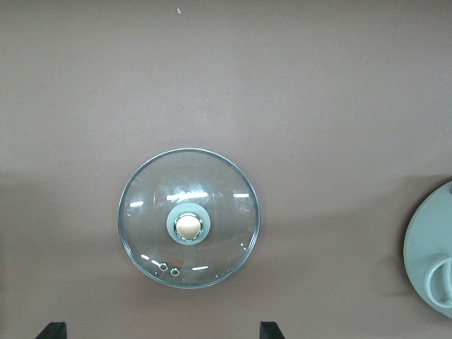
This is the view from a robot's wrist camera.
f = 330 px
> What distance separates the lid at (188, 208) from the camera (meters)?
0.548 m.
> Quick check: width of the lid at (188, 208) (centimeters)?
23.9 cm.
